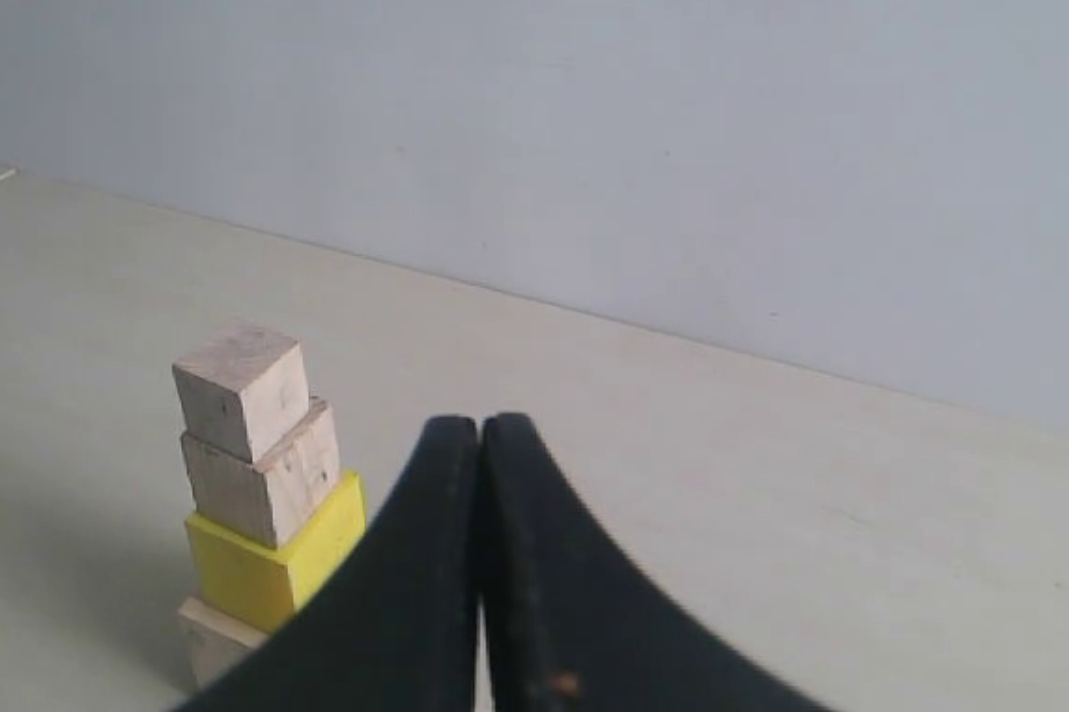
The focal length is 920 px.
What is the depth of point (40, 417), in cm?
71.3
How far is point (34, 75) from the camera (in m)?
1.00
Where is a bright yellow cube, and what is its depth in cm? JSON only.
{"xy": [253, 582], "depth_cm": 43.0}
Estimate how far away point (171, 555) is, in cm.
59.3
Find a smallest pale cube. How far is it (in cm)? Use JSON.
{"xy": [219, 638], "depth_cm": 45.4}
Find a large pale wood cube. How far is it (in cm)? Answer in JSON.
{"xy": [240, 385], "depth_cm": 37.8}
